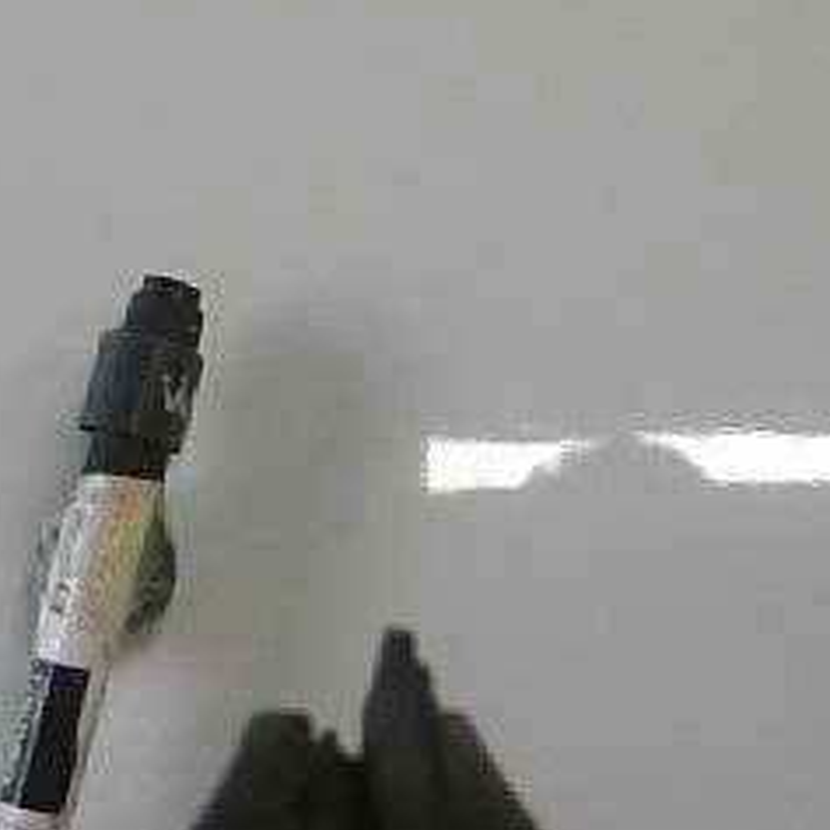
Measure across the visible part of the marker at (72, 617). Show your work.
True size ≈ 1.7 cm
Edges: (40, 609), (124, 631)
Apparent size = √((124 - 40)² + (631 - 609)²) = 87 px
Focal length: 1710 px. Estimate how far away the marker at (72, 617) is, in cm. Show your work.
Depth = focal length · true size / apparent size = 1710 · 1.7 / 87 = 33.4 cm
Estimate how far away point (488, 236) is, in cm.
37.6
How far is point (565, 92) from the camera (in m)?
0.380
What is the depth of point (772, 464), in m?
0.373
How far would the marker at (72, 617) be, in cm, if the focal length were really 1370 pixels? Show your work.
Depth = focal length · true size / apparent size = 1370 · 1.7 / 87 = 26.8 cm
